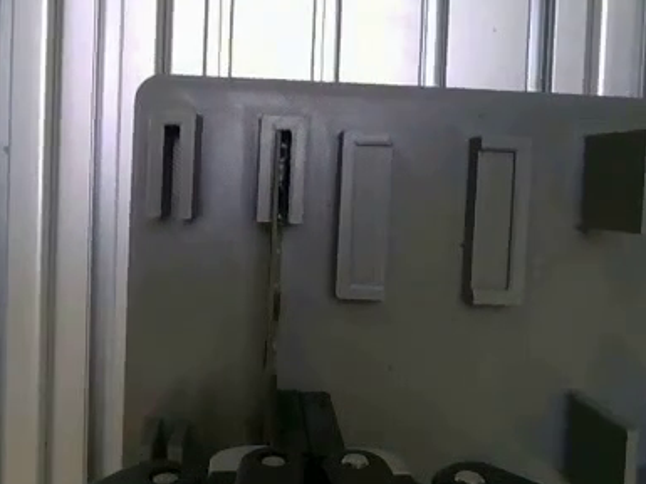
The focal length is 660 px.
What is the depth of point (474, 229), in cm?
22.9
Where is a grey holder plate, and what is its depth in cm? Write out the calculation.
Location: (453, 299)
Edges: (428, 475), (449, 91)
Size in the image = sqrt((449 - 428)^2 + (475 - 91)^2) = 385 px
Physical size ≈ 13.9 cm
Distance from the camera = focal length * physical size / size in the image = 660 * 13.9 / 385 = 23.8 cm
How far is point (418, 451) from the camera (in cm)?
23.8
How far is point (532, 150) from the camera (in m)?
0.235
